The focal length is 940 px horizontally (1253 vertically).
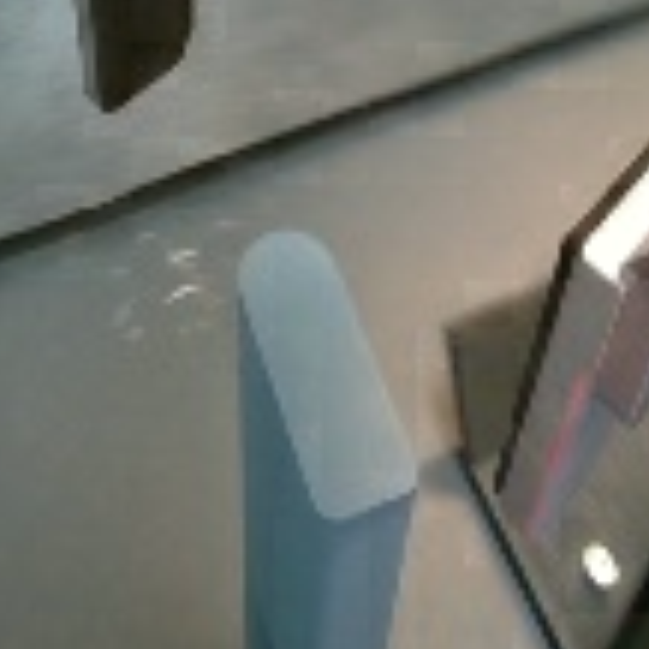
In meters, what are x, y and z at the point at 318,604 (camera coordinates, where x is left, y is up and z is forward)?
(0.001, -0.040, 0.176)

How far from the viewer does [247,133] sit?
0.41 metres

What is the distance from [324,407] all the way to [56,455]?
7.82 inches

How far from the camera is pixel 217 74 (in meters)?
0.41

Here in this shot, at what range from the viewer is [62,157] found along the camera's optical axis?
38.7 centimetres

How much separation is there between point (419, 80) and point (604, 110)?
89 mm

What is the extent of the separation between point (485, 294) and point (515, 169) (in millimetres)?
61

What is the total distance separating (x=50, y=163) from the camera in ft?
1.26

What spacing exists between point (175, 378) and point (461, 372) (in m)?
0.11

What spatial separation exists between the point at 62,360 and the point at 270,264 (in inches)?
7.86

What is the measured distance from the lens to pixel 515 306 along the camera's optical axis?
34.2 cm

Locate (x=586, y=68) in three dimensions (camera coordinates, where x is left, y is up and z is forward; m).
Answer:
(-0.126, 0.092, 0.469)

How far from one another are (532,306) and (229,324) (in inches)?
4.65

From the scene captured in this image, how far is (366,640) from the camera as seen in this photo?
0.19 metres

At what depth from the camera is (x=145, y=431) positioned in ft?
1.14

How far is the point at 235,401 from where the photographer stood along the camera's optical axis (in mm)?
358

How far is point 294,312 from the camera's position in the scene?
0.18m

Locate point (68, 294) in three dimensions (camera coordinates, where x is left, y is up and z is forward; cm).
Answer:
(10.5, 0.9, 38.0)
